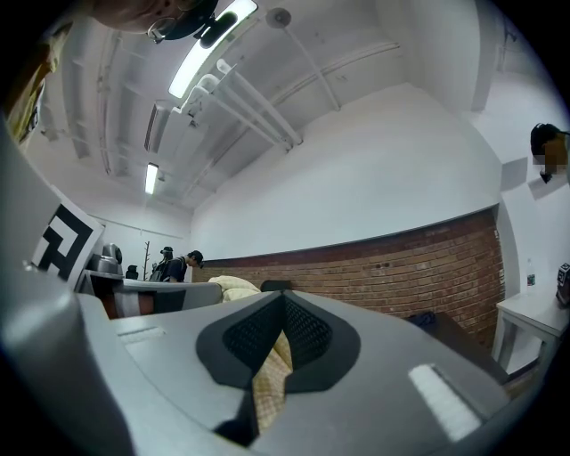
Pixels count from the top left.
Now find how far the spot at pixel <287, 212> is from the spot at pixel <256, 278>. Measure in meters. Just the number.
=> 0.999
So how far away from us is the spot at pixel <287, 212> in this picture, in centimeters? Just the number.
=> 149.8
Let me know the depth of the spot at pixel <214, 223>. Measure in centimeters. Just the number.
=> 266.5
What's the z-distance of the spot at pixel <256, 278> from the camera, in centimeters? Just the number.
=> 175.3
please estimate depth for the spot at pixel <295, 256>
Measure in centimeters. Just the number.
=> 145.8
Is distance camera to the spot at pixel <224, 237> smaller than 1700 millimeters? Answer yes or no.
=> no
